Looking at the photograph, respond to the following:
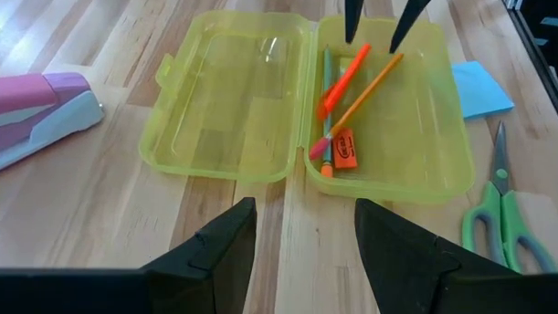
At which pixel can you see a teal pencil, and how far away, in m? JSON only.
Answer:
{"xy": [328, 124], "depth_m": 0.296}

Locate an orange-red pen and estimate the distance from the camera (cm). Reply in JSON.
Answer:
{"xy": [345, 78], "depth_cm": 31.9}

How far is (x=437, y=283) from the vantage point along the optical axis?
59 mm

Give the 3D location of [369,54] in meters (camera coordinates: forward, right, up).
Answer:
(0.362, 0.111, 0.126)

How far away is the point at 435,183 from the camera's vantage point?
0.911 ft

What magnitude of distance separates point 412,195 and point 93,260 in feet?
0.857

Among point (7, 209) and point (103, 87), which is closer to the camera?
point (7, 209)

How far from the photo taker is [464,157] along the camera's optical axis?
254 mm

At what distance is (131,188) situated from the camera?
25.5cm

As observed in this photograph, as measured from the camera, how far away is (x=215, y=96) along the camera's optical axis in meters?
0.314

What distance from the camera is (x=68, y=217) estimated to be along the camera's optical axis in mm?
238

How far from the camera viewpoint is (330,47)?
36.2 centimetres

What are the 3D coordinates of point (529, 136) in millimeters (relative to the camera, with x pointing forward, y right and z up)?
(317, 276, 23)

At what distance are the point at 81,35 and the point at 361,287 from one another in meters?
0.398

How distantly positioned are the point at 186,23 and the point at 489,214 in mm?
392

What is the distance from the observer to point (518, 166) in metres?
0.296

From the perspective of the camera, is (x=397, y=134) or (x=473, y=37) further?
(x=473, y=37)

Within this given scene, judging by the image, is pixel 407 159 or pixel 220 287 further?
pixel 407 159

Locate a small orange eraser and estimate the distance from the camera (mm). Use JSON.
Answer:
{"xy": [345, 150], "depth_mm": 280}

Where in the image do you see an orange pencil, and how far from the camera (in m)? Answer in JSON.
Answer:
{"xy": [366, 88], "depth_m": 0.317}

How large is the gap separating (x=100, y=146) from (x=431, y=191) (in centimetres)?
29.7
